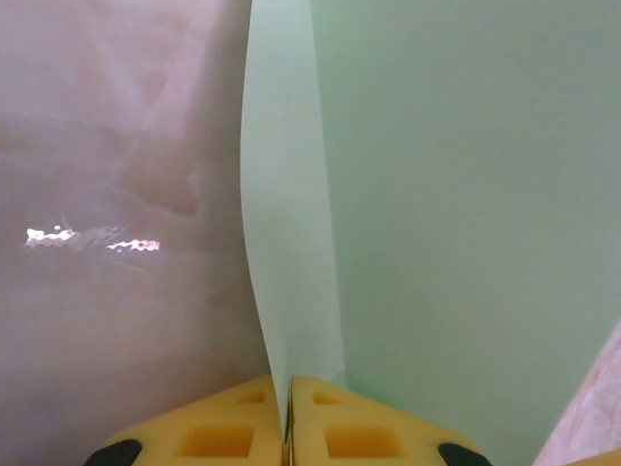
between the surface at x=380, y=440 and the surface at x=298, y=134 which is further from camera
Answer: The surface at x=298, y=134
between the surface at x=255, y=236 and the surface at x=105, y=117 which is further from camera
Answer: The surface at x=255, y=236
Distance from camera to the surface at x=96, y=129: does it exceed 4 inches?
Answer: No
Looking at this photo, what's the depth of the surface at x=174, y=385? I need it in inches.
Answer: About 3 inches
